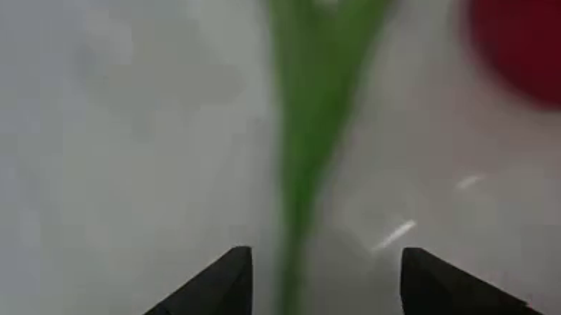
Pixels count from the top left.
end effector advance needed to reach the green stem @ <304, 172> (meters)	0.023
